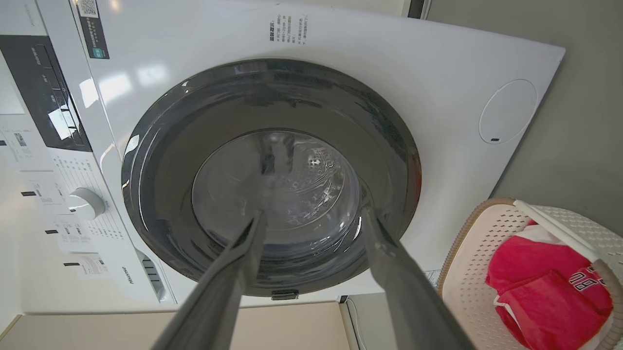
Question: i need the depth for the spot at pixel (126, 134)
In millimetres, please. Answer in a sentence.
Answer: Relative to the camera, the spot at pixel (126, 134) sits at a depth of 298 millimetres.

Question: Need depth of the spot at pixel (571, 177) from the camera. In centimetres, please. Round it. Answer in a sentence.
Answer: Seen from the camera, the spot at pixel (571, 177) lies at a depth of 36 centimetres.

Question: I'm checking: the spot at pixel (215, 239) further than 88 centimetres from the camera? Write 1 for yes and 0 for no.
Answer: 0

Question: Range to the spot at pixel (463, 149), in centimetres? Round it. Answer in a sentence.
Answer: Along the camera's viewing axis, the spot at pixel (463, 149) is 39 centimetres out.

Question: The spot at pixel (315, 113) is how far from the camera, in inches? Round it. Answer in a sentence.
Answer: The depth of the spot at pixel (315, 113) is 12 inches.

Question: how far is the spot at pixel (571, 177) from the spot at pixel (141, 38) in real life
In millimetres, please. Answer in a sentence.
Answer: The Euclidean distance from the spot at pixel (141, 38) to the spot at pixel (571, 177) measures 631 millimetres.

